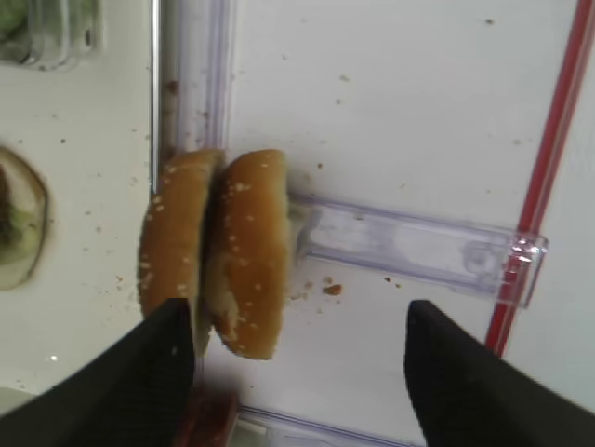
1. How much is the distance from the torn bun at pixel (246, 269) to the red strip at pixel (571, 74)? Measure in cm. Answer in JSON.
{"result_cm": 16.8}
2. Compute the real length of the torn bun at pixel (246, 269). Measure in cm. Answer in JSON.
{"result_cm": 7.9}
